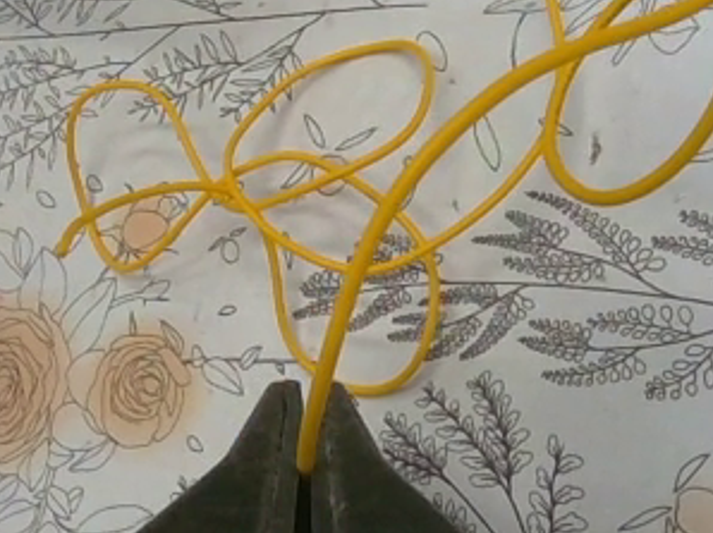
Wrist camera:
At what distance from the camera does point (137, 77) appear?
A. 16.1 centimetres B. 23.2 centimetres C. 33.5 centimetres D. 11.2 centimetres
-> B
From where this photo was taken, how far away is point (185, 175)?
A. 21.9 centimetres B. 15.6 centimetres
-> A
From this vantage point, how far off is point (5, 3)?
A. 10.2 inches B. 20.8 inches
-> A
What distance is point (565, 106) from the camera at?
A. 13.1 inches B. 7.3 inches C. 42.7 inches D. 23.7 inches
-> B
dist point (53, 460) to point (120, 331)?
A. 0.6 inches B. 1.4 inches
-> B
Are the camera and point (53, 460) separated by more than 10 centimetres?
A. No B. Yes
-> B
